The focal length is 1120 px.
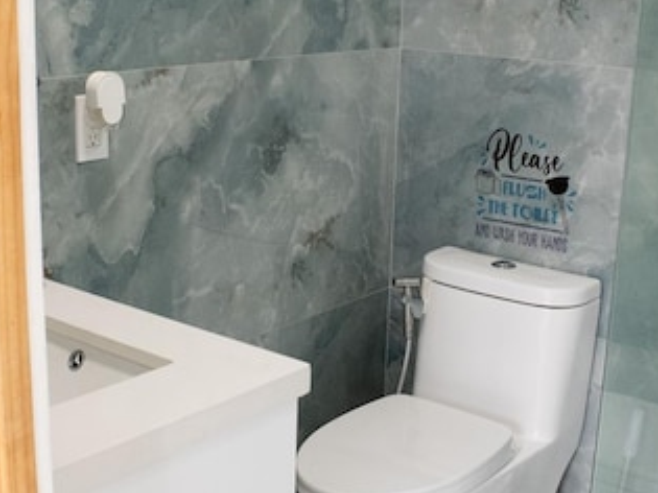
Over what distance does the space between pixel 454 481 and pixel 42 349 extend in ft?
5.02

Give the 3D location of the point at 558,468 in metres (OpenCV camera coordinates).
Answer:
(0.53, 0.52, 2.61)

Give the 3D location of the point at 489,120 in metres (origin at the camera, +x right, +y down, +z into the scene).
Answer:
(0.38, -0.30, 2.69)

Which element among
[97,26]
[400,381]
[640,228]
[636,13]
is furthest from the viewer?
[400,381]

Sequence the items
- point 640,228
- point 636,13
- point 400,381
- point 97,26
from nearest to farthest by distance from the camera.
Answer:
point 640,228, point 97,26, point 636,13, point 400,381

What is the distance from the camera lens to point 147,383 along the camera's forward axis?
4.98 feet

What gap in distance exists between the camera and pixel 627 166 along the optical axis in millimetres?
1684

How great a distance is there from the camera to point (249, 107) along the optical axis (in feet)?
7.96

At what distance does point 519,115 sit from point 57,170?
1.13 m

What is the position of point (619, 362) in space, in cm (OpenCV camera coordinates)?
(45, 18, 175)

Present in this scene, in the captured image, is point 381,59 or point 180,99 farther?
point 381,59

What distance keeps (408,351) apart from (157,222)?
32.4 inches

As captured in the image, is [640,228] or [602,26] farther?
[602,26]

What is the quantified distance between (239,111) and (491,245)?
73 centimetres

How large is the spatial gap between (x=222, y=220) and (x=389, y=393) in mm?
825

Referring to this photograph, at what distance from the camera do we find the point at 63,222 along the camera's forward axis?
208 centimetres

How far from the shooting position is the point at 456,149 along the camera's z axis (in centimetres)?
275

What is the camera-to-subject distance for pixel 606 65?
249cm

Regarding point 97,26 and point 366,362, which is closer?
point 97,26

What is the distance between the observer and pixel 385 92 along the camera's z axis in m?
2.80

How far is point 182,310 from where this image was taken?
2.38 m

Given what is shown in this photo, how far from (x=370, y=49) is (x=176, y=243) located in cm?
74

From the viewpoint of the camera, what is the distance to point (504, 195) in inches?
106
